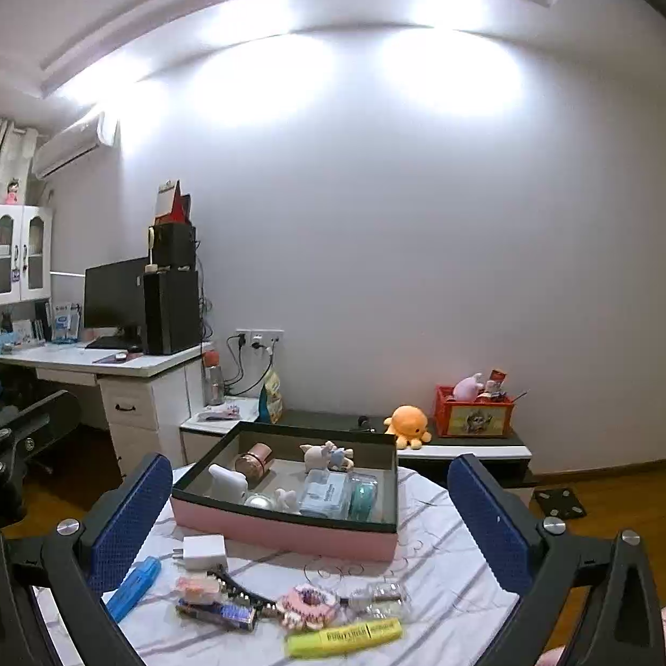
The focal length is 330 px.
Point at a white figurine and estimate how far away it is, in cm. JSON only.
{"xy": [327, 456], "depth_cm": 50.0}
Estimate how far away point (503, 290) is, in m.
1.286
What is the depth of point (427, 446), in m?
1.200
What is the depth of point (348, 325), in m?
1.477
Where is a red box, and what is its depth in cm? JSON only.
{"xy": [455, 420], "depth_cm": 124.9}
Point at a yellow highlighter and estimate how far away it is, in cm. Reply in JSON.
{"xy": [339, 639], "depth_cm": 21.1}
